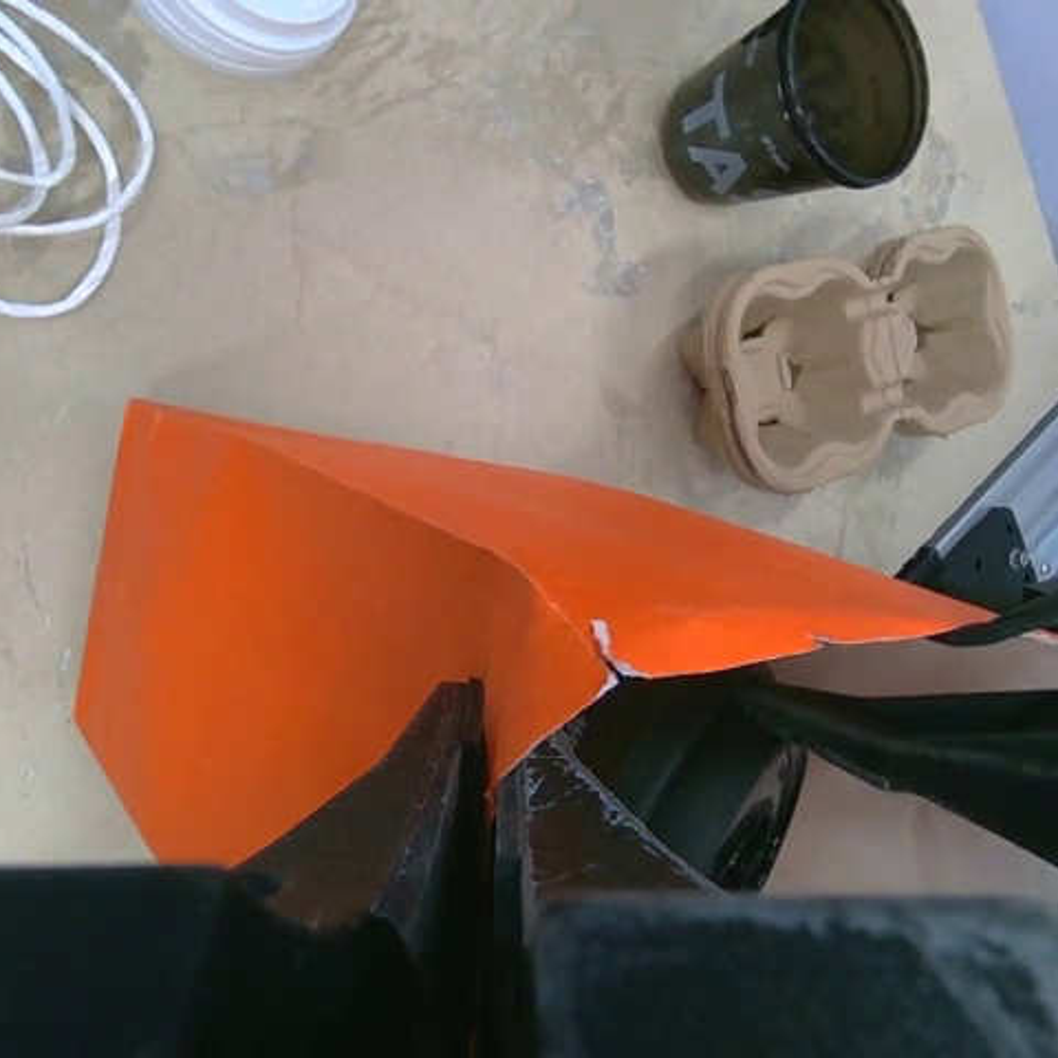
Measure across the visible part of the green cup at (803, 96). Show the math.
True size ≈ 11.7 cm
Edges: (667, 113), (927, 82)
Size in pixels = √((927 - 667)² + (113 - 82)²) = 262 px
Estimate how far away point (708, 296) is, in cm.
48.9
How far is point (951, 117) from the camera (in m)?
0.588
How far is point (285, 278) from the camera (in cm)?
37.1
